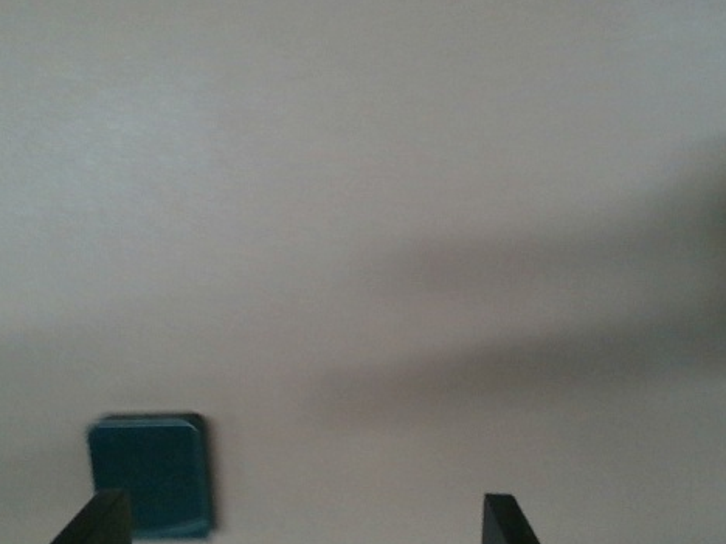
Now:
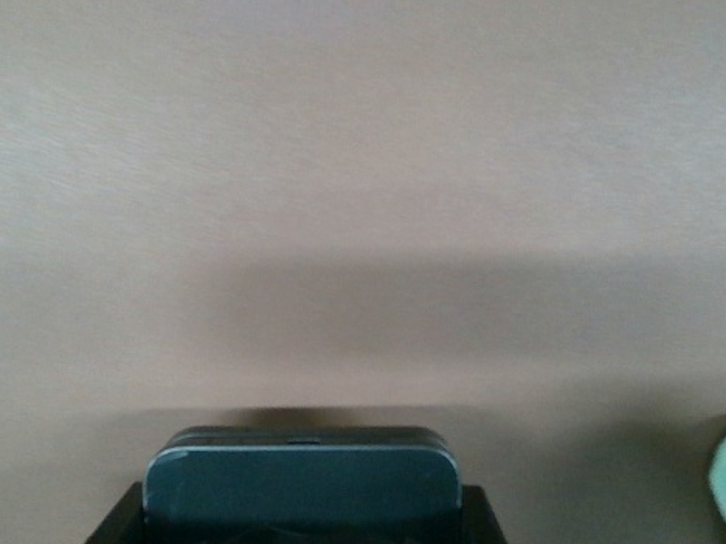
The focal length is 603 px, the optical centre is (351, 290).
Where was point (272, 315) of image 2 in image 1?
[568, 126]
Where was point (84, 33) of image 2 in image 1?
[453, 0]
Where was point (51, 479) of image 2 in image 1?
[467, 234]
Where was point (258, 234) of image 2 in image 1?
[554, 85]
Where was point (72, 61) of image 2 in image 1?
[449, 16]
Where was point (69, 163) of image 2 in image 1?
[454, 68]
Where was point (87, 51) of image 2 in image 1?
[456, 9]
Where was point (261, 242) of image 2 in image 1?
[557, 88]
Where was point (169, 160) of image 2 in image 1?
[504, 56]
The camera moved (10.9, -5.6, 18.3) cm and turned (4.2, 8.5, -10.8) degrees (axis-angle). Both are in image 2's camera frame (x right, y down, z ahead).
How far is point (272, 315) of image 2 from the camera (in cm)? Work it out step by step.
Same point in image 1: (568, 126)
Lens distortion: small
Corrected for the turn = (568, 126) rotated by (-4.2, -8.5, 10.8) degrees = (490, 211)
Disparity in x = 490 - 272 = 218 px
Pixels from centre = 490 - 351 = 139 px
Depth = (focal length * move right - pixels from centre * move ahead) / disparity = (603 * 10.9 - 139 * 18.3) / 218 = (6572.7 - 2543.7) / 218 = 4029 / 218 = 18.5 cm
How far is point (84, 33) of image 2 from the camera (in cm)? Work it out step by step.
Same point in image 1: (453, 0)
Lens distortion: small
Corrected for the turn = (453, 0) rotated by (-4.2, -8.5, 10.8) degrees = (407, 72)
Disparity in x = 407 - 84 = 323 px
Pixels from centre = 407 - 351 = 56 px
Depth = (focal length * move right - pixels from centre * move ahead) / disparity = (603 * 10.9 - 56 * 18.3) / 323 = (6572.7 - 1024.8) / 323 = 5547.9 / 323 = 17.2 cm
